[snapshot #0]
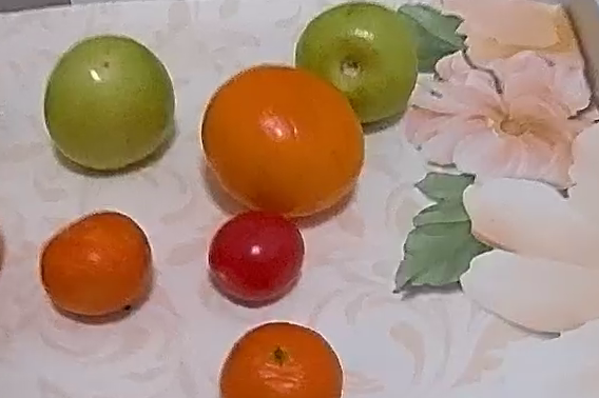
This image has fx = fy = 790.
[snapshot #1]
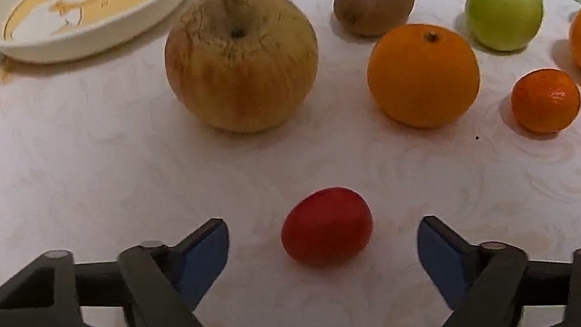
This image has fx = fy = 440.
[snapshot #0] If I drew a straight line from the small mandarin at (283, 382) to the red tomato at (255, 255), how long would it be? The segment joining the small mandarin at (283, 382) and the red tomato at (255, 255) has a length of 5.4 cm.
